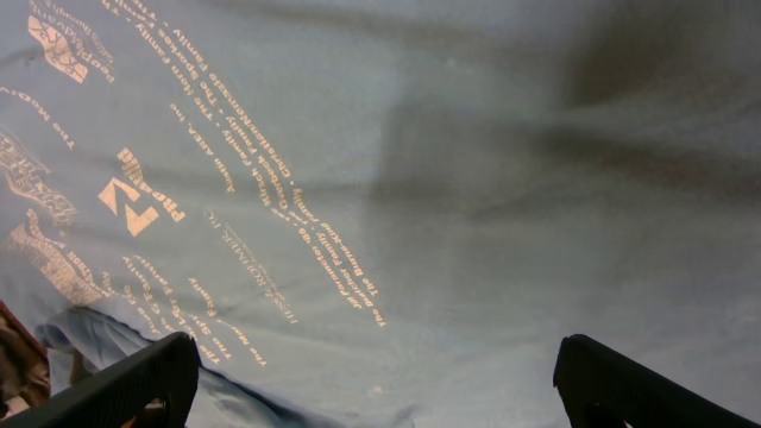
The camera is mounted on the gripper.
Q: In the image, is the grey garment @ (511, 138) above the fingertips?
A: yes
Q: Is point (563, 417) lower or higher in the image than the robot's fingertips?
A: lower
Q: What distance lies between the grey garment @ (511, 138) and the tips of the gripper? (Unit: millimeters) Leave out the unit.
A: 95
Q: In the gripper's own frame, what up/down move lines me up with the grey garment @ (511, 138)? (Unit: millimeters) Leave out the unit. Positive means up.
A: 36
